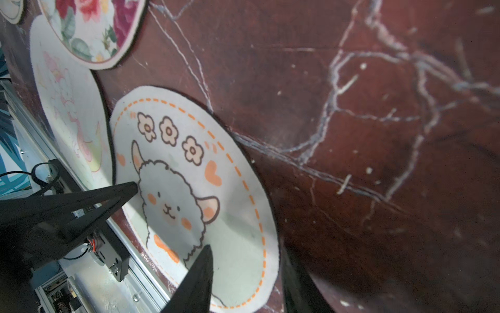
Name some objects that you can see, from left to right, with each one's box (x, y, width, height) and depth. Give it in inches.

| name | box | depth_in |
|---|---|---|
| white pink cartoon coaster | [30, 15, 83, 174] | 7.2 |
| white pink cartoon coaster | [110, 86, 169, 226] | 4.6 |

